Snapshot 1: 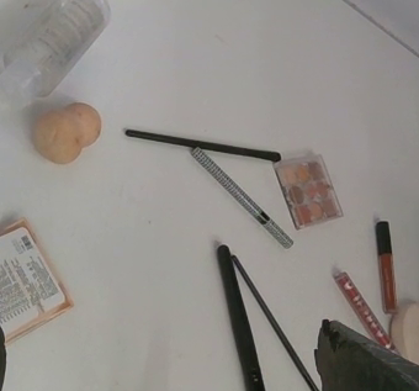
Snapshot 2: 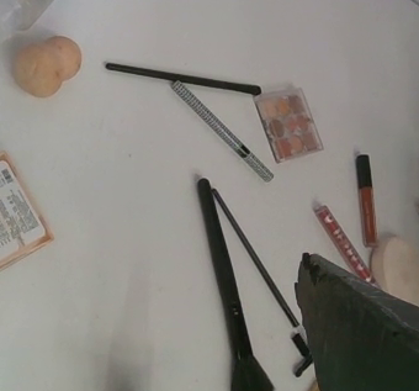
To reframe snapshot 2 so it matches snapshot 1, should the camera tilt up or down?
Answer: Up
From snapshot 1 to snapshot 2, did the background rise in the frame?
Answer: Yes
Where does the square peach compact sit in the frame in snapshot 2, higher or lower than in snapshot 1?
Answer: Higher
